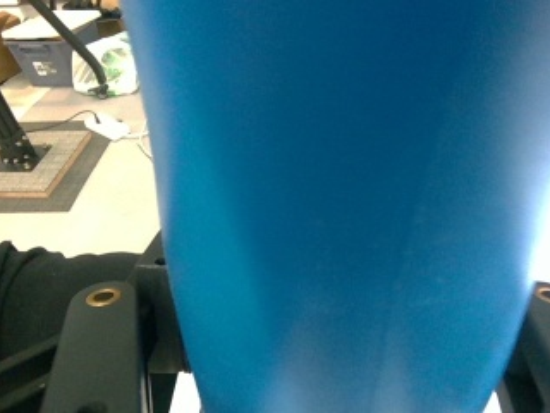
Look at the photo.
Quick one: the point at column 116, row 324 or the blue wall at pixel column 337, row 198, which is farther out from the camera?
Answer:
point at column 116, row 324
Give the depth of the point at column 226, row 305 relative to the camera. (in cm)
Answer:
5.8
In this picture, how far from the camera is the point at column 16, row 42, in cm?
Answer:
199.3
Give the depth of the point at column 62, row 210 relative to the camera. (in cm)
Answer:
128.5
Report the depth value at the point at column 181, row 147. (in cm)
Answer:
4.8
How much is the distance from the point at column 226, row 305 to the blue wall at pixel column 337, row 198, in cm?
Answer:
2.6
